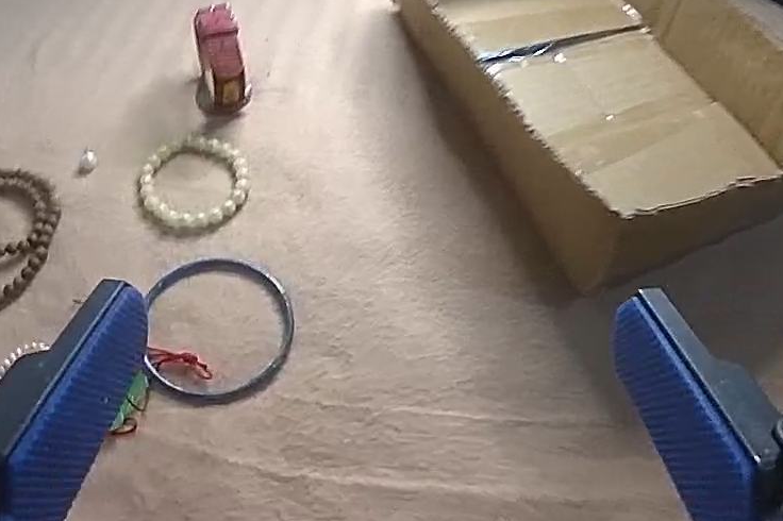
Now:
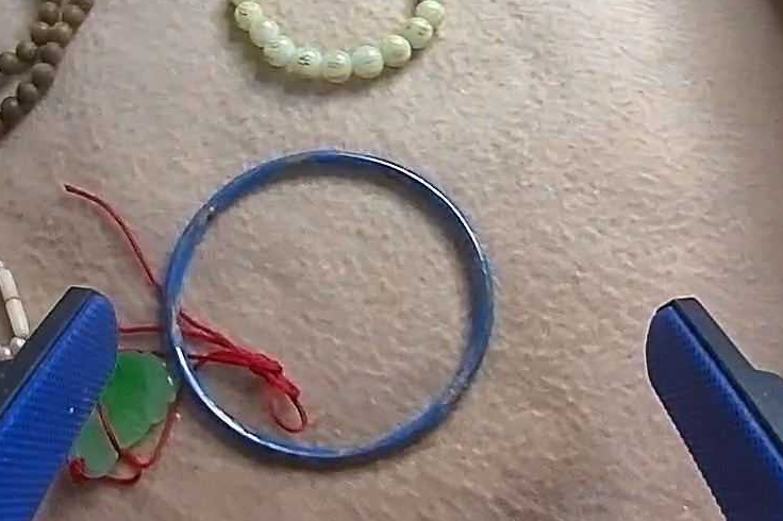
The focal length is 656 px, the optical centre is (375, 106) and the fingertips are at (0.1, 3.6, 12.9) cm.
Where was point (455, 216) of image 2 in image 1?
[268, 278]
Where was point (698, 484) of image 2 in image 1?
[425, 380]
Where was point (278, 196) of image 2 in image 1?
[182, 285]
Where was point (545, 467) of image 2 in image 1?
[335, 382]
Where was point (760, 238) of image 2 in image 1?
[438, 258]
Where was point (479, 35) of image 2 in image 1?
[271, 192]
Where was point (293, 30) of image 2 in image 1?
[175, 206]
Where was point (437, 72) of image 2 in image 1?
[251, 214]
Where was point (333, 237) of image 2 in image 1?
[211, 298]
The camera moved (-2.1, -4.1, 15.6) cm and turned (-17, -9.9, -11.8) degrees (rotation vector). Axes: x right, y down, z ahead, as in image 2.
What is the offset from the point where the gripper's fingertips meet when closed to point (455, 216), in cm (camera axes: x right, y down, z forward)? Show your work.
In image 1: (268, 278)
Lens distortion: small
Corrected for the turn = (268, 278) rotated by (17, 9.9, 11.8) degrees = (372, 67)
Parallax in y = 67 - 216 = -149 px
Pixels from centre = 67 - 106 = -39 px
Depth = (focal length · move down - pixels from centre · move ahead) / parallax = (656 · (-4.1) - (-39) · 15.6) / (-149) = (-2689.6 - (-608.4)) / (-149) = -2081.2 / (-149) = 14.0 cm
Right of the camera = (x - centre x) · depth / focal length = (455 - 375) · 14.0 / 656 = 1.7 cm
Down from the camera = (y - centre y) · depth / focal length = (216 - 106) · 14.0 / 656 = 2.3 cm
Offset = (right, down, depth) - fingertips = (1.7, 2.3, 14.0) - (0.1, 3.6, 12.9) = (1.6, -1.3, 1.1) cm
Would closing now pinch that exact spot? maybe
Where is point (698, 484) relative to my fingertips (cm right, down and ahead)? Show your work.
In image 1: (425, 380)
Lens distortion: too large to triangulate
Estimated depth ≈ 11.3 cm
Right of the camera ≈ 7.0 cm
Down from the camera ≈ 8.3 cm
Offset = (right, down, depth) - fingertips = (7.0, 8.3, 11.3) - (0.1, 3.6, 12.9) = (6.9, 4.7, -1.6) cm
Would closing now pinch that exact spot? no
